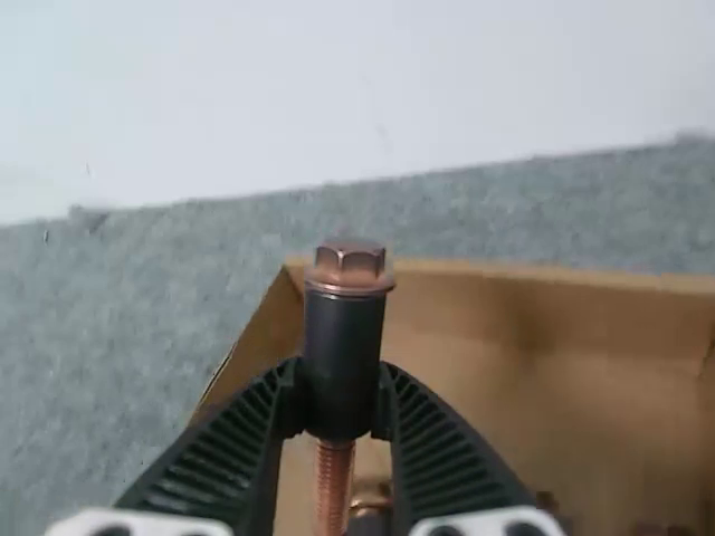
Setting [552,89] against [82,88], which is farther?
[82,88]

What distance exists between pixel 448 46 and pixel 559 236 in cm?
10.3

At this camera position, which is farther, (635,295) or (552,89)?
(552,89)

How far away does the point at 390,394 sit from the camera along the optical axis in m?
0.111

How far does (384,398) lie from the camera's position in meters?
0.115

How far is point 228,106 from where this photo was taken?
0.293 meters

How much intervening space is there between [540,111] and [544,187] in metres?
0.038

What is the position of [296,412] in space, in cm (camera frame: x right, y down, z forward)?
(-1.6, 3.3, 11.5)

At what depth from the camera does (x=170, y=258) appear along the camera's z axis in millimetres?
327

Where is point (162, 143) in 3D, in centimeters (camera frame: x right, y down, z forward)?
(-13.3, -8.1, 32.7)

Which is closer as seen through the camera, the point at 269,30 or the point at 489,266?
the point at 489,266

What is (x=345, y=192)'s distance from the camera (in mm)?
312

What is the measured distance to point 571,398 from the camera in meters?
0.177

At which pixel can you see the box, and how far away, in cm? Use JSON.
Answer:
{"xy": [536, 336], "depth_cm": 19.1}

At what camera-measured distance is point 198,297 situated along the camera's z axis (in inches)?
11.38

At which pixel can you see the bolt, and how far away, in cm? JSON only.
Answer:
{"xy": [349, 269], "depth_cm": 10.6}

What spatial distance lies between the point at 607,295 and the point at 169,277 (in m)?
0.251

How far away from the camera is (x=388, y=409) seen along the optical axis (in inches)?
4.36
